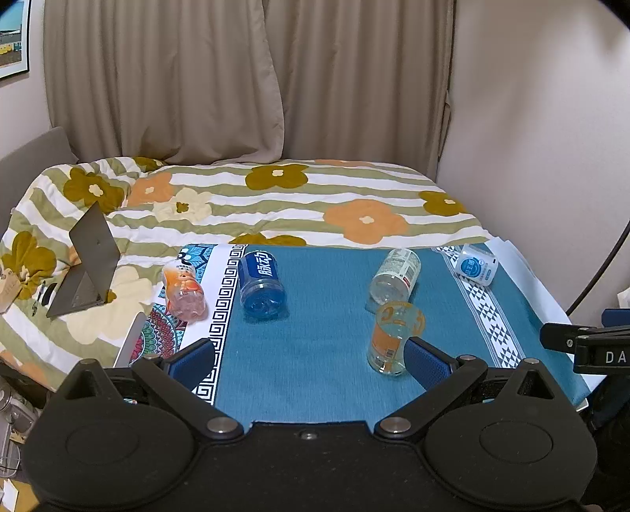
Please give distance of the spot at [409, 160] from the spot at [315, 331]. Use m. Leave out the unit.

1.402

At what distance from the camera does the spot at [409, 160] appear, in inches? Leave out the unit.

58.3

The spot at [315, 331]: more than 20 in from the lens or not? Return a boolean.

False

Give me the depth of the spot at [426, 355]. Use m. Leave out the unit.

0.116

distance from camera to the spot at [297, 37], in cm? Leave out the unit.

104.0

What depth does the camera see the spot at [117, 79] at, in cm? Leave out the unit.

100.6

